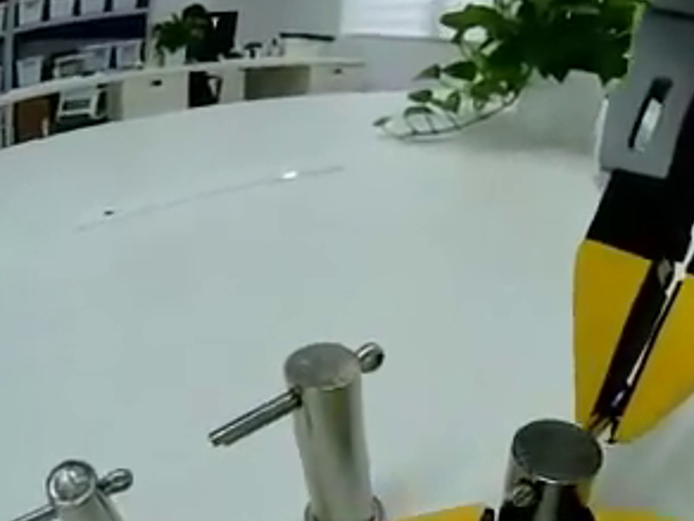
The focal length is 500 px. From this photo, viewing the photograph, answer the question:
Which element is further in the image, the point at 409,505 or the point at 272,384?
the point at 272,384

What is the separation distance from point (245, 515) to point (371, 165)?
1.484 ft

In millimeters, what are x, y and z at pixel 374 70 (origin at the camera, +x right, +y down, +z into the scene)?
(137, -1471, 3757)

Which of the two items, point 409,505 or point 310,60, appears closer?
point 409,505

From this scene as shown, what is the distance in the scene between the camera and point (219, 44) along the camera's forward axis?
3306 mm

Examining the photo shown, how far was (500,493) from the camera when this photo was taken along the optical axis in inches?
6.07

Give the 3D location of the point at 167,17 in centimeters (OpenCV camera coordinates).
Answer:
(-202.1, -236.3, 448.9)

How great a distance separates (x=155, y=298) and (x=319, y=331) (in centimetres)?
10.9

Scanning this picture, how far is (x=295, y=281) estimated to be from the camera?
0.991 feet

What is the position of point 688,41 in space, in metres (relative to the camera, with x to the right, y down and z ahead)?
(0.092, -0.067, 0.111)

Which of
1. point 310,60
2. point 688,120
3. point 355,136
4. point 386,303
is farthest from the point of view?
point 310,60

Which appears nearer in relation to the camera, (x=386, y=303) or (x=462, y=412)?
(x=462, y=412)

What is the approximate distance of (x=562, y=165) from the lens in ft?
1.978

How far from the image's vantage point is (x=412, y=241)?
357 millimetres

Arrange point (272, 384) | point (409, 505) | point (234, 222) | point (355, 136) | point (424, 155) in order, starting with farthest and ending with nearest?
point (355, 136), point (424, 155), point (234, 222), point (272, 384), point (409, 505)

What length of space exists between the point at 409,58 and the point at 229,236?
339.5 cm

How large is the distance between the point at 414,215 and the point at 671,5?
0.300 m

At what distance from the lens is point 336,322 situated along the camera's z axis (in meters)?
0.260

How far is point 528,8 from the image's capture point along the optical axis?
0.668 metres

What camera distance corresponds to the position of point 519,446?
0.095 meters

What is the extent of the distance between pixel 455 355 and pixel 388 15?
382.1 cm

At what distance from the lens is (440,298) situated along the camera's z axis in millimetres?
282

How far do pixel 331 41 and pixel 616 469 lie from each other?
4.027 metres
